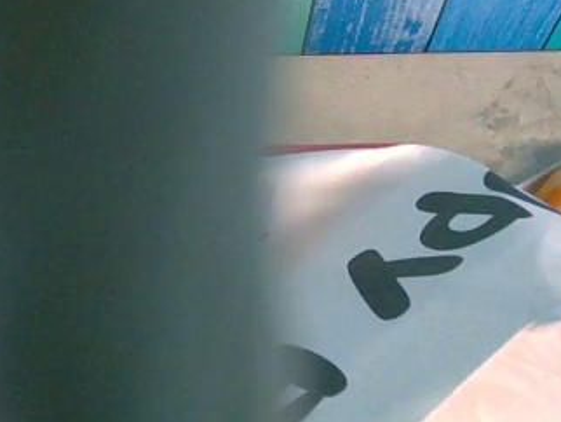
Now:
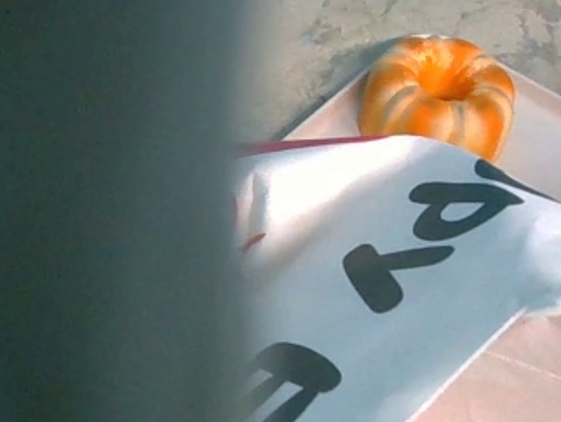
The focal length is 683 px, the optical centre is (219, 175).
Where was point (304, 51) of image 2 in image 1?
[474, 134]
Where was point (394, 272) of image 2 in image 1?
on the gripper
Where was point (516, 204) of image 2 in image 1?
on the gripper
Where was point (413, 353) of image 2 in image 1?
on the gripper
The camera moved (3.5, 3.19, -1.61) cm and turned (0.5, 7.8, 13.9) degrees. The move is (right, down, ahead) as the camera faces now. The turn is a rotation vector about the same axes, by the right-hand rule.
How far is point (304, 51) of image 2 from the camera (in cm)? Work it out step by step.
In image 1: (474, 134)
Lens distortion: small
Corrected for the turn = (474, 134) rotated by (-0.5, -7.8, -13.9) degrees = (358, 95)
Shift in x = 358 − 304 = 54 px
Pixels from centre = 358 − 219 = 139 px
Depth = (focal length × move right − pixels from centre × move ahead) / shift = (683 × 3.5 − 139 × (-1.61)) / 54 = (2390.5 − (-223.79)) / 54 = 2614.29 / 54 = 48.4 cm
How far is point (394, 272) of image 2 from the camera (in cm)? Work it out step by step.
In image 1: it moves with the camera, so can't triangulate
Depth ≈ 8.0 cm
